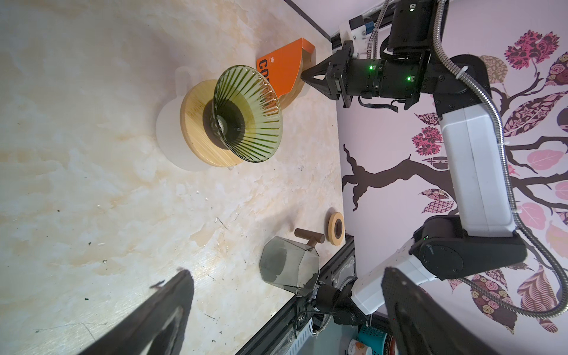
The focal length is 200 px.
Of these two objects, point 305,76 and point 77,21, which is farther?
point 305,76

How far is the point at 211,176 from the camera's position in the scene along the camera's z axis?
33.5cm

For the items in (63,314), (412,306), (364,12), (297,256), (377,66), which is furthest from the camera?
(364,12)

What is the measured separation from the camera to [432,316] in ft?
0.218

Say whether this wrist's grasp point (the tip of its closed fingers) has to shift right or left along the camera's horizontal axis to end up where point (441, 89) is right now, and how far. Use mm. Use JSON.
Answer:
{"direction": "right", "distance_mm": 209}

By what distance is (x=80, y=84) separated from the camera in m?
0.216

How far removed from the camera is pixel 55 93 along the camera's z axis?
202mm

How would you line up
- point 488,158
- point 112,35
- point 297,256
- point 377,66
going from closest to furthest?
point 112,35 < point 488,158 < point 377,66 < point 297,256

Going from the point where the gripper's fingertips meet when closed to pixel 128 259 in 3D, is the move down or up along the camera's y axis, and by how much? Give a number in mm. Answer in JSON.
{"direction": "down", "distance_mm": 54}

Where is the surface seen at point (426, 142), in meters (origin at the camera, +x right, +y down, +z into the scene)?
(0.446, -0.080, 0.636)

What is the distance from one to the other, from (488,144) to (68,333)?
20.87 inches

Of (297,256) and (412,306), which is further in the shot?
(297,256)

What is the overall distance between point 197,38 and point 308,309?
61.3 cm

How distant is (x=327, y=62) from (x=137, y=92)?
0.309 metres

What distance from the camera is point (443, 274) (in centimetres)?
31.6

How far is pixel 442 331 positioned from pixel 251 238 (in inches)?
14.37

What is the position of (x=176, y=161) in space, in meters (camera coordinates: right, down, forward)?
(-0.154, -0.010, 0.277)

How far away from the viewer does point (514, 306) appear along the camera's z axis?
1.778ft

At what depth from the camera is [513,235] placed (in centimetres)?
27.0

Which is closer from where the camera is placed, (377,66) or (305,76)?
(377,66)

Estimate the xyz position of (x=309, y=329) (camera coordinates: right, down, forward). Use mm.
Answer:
(60, 410, 540)

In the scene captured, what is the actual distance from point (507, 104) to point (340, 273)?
666mm

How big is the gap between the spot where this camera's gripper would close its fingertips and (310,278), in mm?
335

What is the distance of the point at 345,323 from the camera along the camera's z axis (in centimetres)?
46.7

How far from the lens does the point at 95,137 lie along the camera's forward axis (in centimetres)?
22.5

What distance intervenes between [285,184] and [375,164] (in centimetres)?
42.0

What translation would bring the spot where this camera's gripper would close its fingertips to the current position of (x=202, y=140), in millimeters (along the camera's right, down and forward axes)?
(-94, -81, 128)
